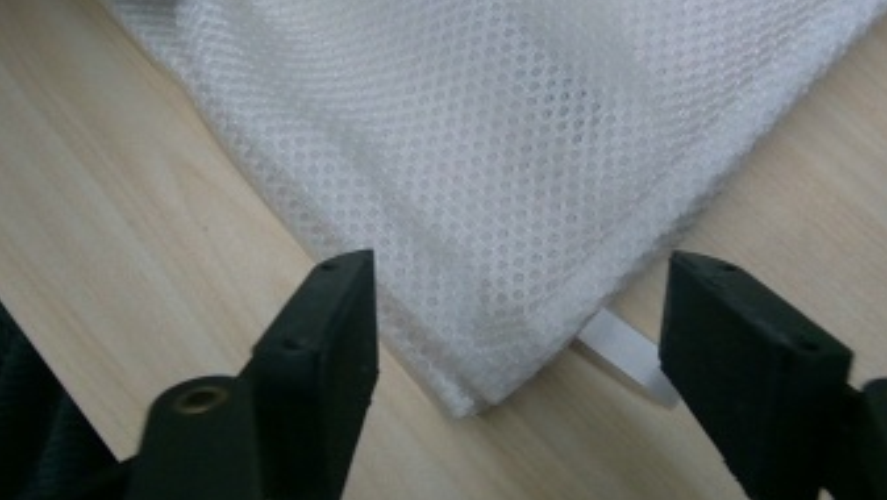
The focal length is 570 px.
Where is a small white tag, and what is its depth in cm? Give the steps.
Location: (630, 351)
Edge pixels: (620, 378), (649, 341)
Size in the image = √((649 − 620)² + (378 − 341)²) = 47 px
Physical size ≈ 1.2 cm
Distance = focal length × physical size ÷ size in the image = 570 × 1.2 ÷ 47 = 14.6 cm
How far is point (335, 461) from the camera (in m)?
0.077
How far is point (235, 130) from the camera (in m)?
0.168
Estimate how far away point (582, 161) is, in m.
0.155
